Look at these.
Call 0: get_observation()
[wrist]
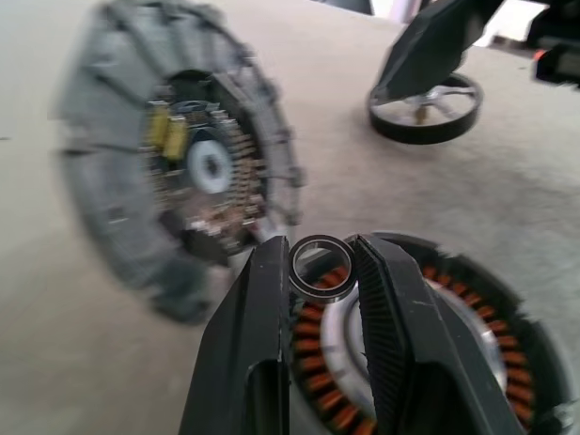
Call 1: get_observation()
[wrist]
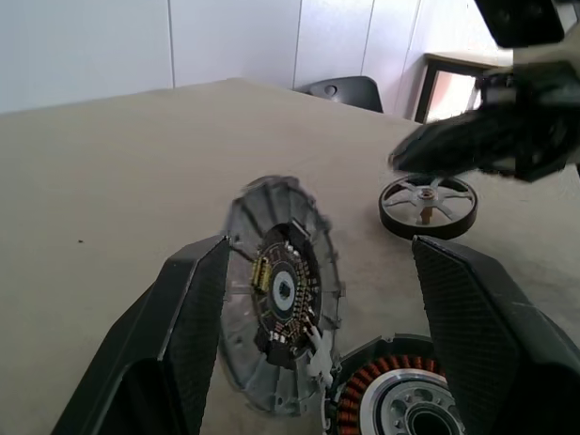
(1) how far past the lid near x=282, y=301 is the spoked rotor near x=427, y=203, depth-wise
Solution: Just about 15.2 cm.
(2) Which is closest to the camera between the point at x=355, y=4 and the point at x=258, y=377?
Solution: Should be the point at x=258, y=377.
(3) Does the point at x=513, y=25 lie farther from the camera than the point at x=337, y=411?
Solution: yep
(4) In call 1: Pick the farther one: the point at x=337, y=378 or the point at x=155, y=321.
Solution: The point at x=337, y=378 is the farther one.
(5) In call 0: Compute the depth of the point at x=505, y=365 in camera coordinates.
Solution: It's about 12.3 cm away.
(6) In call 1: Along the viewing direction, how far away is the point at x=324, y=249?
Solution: Around 17.8 cm.
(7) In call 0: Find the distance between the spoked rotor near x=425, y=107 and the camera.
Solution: That's 26.7 cm.
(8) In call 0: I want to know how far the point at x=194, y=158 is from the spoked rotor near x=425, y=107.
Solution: Around 21.5 cm, point to point.
